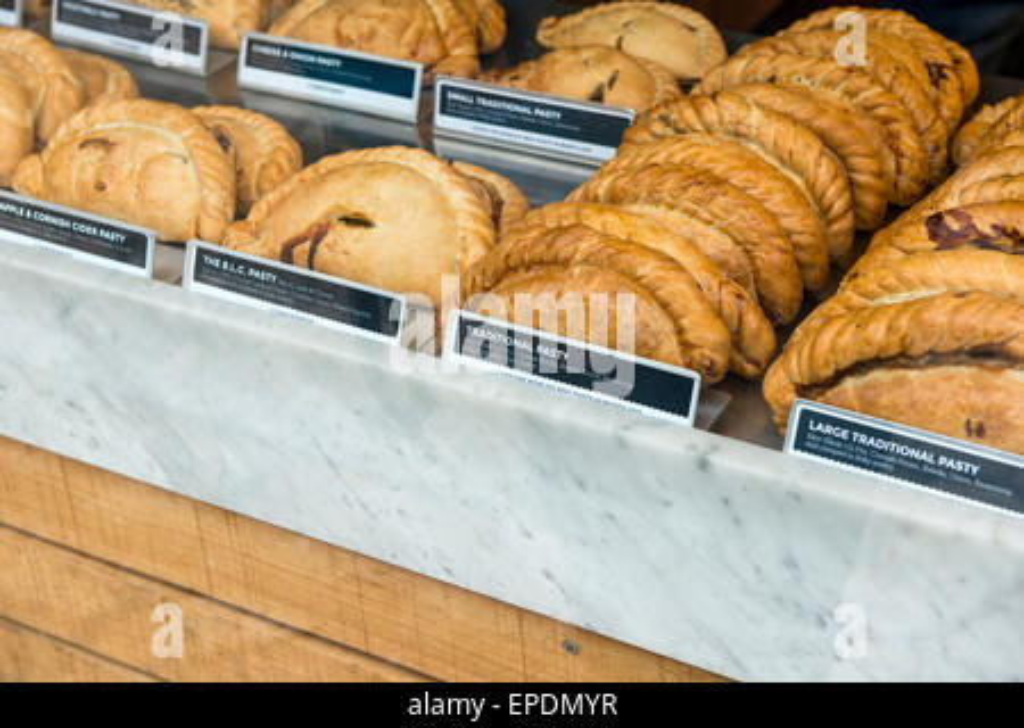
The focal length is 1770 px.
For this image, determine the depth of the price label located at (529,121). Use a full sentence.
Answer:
From the lens, the price label located at (529,121) is about 126.7 cm away.
